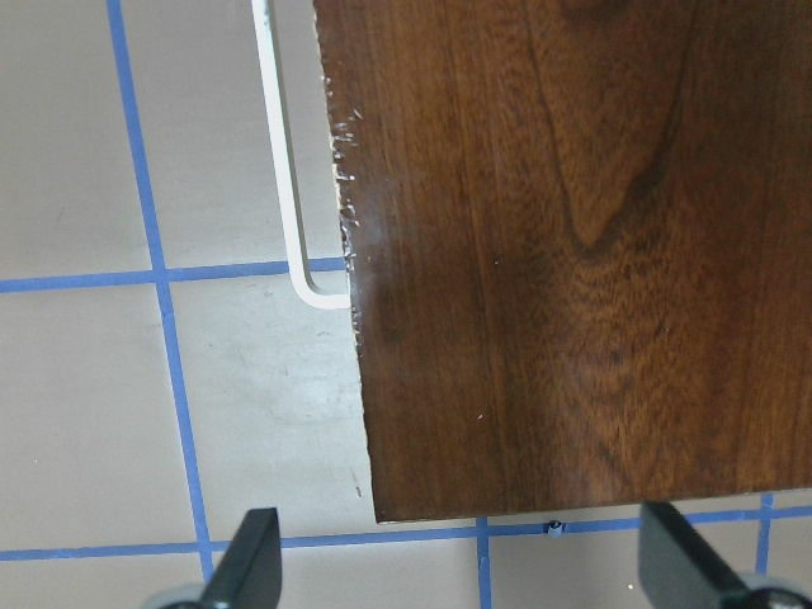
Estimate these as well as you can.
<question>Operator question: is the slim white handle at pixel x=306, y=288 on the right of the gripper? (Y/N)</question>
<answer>N.</answer>
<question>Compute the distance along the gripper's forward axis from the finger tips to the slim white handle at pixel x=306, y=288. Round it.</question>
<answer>15 cm.</answer>
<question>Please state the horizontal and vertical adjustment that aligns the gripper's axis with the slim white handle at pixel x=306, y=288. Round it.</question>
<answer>Left 7 cm and up 5 cm.</answer>
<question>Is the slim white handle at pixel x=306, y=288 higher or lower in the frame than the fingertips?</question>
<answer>Higher.</answer>
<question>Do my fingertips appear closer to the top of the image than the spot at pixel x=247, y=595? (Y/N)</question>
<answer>Y.</answer>
